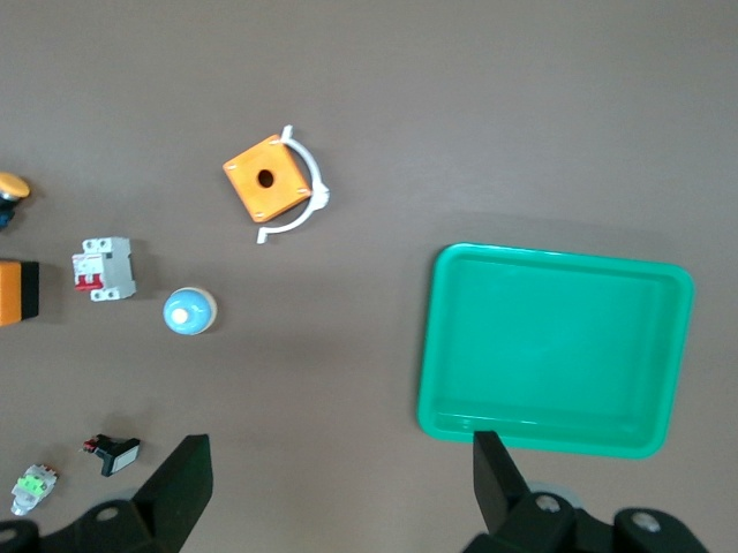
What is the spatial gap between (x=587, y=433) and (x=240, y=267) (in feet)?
1.710

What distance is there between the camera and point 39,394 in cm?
61.6

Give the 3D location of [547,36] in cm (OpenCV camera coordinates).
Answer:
(21.9, -30.2, 55.1)

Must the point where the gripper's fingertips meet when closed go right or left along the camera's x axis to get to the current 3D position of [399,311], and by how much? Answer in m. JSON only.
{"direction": "right", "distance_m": 0.048}

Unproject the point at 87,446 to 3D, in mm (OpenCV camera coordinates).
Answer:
(-383, 226, 594)

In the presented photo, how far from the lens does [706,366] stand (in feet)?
1.967

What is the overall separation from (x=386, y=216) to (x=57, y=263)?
17.59 inches

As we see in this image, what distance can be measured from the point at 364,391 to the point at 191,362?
0.240m

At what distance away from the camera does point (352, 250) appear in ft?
1.927

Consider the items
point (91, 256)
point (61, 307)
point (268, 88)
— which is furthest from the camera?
point (61, 307)

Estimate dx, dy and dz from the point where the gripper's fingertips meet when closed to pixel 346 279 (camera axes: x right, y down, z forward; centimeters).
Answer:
(-2.3, -5.8, 42.8)

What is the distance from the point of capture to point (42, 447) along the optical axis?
62.5 centimetres

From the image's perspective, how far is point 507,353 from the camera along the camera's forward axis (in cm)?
60.0

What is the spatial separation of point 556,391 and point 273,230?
43.4 cm

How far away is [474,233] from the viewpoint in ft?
1.912

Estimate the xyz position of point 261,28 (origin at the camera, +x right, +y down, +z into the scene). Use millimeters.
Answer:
(-138, -313, 554)

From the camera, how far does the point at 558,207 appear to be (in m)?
0.577

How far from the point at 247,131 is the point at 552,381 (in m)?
0.523

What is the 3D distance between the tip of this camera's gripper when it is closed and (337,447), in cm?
49.1

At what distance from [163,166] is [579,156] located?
538 millimetres

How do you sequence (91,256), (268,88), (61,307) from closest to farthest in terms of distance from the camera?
(91,256) < (268,88) < (61,307)

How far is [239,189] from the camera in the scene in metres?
0.517

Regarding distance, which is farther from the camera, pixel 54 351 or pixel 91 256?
pixel 54 351

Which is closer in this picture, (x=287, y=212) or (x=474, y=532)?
(x=287, y=212)

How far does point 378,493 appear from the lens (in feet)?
2.061

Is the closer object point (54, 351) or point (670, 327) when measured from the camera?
point (670, 327)

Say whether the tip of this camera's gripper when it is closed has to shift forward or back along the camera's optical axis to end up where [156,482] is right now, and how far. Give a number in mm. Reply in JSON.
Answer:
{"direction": "back", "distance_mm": 46}
